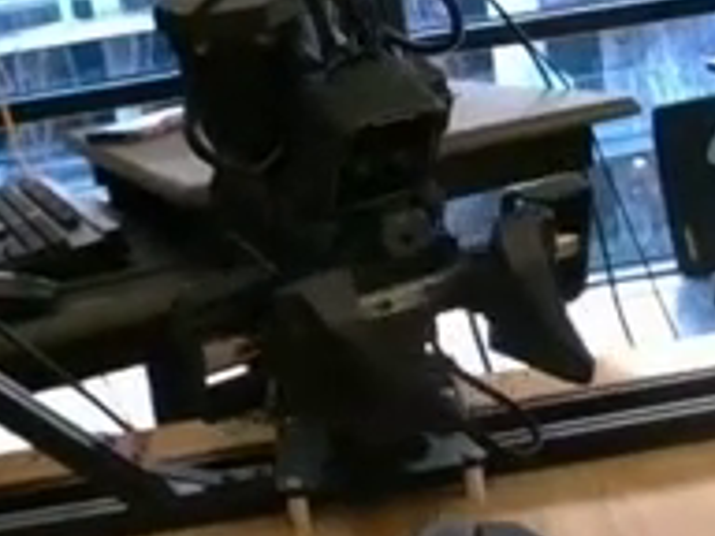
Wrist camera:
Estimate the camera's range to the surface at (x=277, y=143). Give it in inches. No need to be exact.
20in.

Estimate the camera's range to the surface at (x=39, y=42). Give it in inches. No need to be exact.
138in.

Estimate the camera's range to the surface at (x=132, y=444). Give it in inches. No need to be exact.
34in.

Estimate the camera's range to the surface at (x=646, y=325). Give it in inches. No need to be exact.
132in.

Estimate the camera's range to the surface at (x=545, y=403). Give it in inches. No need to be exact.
31in.

